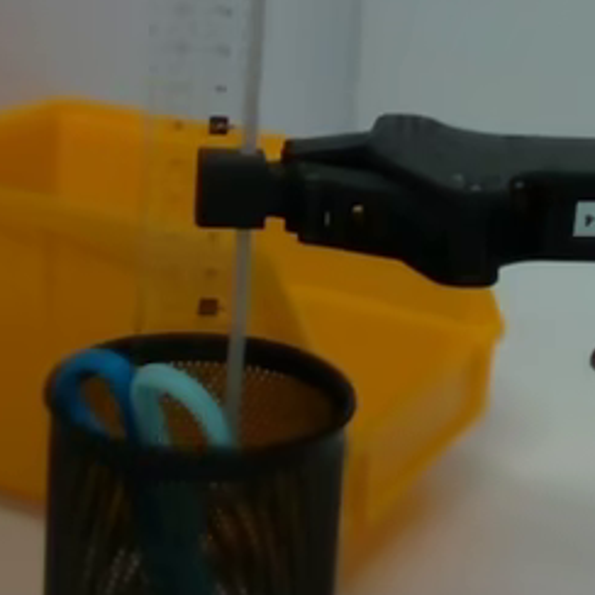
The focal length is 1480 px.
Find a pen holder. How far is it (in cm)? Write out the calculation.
Pixel: (191, 552)
Opposite edges: (46, 553), (334, 559)
Apparent size = sqrt((334 - 46)^2 + (559 - 553)^2) = 288 px
Physical size: about 7.5 cm
Distance from the camera = focal length * physical size / apparent size = 1480 * 7.5 / 288 = 38.5 cm
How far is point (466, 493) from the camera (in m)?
0.569
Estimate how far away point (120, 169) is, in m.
0.630
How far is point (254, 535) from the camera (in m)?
0.370
